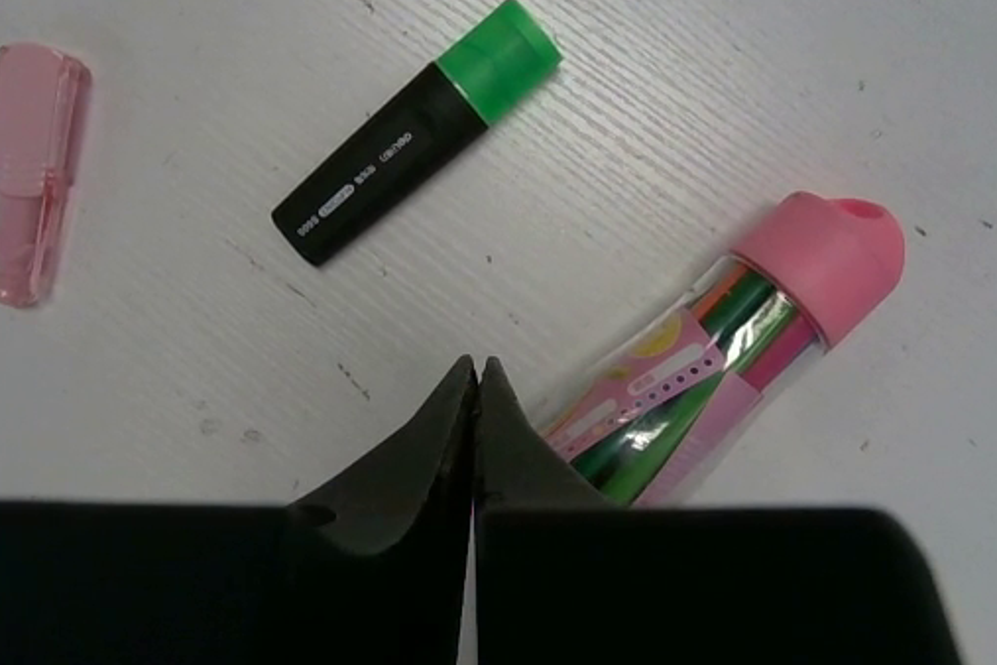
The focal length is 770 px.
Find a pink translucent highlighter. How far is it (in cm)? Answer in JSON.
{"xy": [40, 91], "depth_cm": 24.6}
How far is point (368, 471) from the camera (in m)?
0.092
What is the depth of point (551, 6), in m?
0.251
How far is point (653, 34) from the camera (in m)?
0.251
